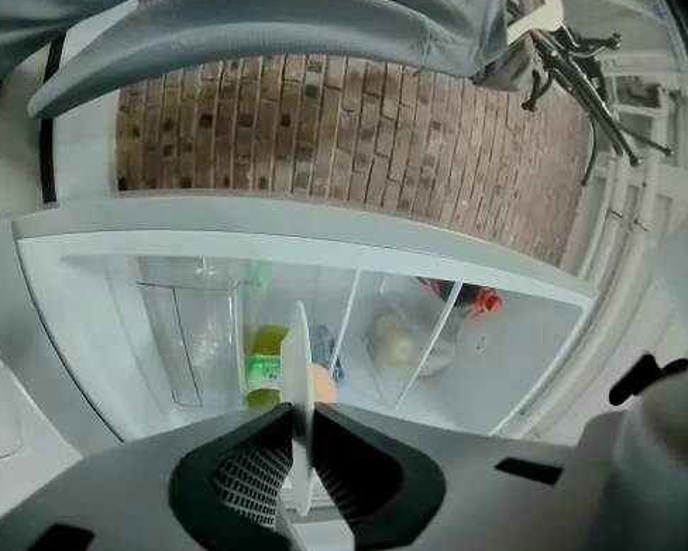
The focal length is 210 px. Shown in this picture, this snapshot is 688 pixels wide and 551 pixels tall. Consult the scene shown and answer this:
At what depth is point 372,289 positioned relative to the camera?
0.646m

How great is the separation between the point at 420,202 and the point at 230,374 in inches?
29.15

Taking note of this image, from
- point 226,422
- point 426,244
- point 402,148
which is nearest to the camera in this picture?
point 226,422

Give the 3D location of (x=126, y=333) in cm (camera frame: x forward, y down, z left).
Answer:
(17.5, 6.8, 27.0)

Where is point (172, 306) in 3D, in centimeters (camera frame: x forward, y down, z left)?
(21.7, 3.7, 21.9)

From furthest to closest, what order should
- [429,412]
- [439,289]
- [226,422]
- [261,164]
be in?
1. [261,164]
2. [429,412]
3. [439,289]
4. [226,422]

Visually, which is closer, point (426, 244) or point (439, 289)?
point (426, 244)

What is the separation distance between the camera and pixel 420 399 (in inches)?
20.66

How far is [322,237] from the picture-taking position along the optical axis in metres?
0.127

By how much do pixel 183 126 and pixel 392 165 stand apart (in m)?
0.645

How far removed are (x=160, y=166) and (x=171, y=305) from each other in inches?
22.32

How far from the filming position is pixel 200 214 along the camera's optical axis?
10.3cm

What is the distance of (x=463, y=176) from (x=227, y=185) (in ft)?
2.595

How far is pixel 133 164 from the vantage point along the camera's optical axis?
0.436m

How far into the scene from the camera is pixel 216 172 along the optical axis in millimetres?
532

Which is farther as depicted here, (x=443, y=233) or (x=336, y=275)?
(x=336, y=275)

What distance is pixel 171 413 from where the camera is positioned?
27.2 cm

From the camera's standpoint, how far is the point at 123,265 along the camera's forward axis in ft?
0.570

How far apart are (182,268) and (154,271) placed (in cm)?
4.2

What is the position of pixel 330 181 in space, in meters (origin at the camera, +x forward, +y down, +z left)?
(0.625, -0.287, 0.034)

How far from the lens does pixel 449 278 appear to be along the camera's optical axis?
16.8cm

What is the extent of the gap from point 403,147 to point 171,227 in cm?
72.1

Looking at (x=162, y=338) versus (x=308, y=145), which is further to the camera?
(x=308, y=145)
